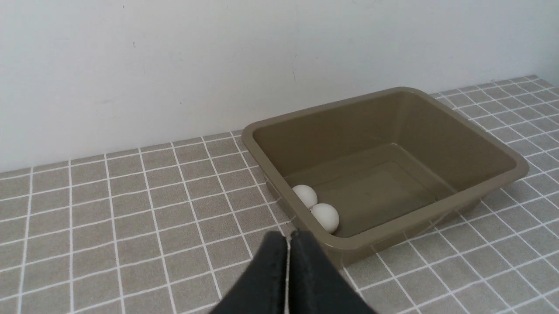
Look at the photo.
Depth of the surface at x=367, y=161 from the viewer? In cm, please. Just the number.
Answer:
60.5
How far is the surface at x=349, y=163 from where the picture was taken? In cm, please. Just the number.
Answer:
59.8
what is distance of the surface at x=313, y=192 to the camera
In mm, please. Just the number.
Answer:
521
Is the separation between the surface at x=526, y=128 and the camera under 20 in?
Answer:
no
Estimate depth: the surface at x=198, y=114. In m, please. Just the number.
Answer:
0.604
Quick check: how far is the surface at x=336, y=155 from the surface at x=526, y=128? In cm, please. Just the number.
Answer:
38.5
